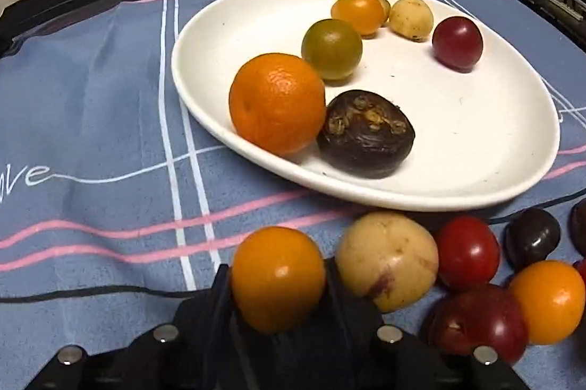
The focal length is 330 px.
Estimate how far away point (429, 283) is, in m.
0.11
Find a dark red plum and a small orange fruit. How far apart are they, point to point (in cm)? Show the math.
Dark red plum: pixel (478, 320), depth ≈ 8.7 cm
Small orange fruit: pixel (277, 275), depth ≈ 10.1 cm
Difference in the image plane ≈ 7.0 cm
Depth difference = 10.1 - 8.7 = 1.4 cm
Straight-line distance = sqrt(difference in the image plane^2 + depth difference^2) = sqrt(7.0^2 + 1.4^2) = 7.1 cm
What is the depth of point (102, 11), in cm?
30.9
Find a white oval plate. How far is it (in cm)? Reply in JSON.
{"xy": [489, 150], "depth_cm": 16.4}
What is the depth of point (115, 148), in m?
0.17
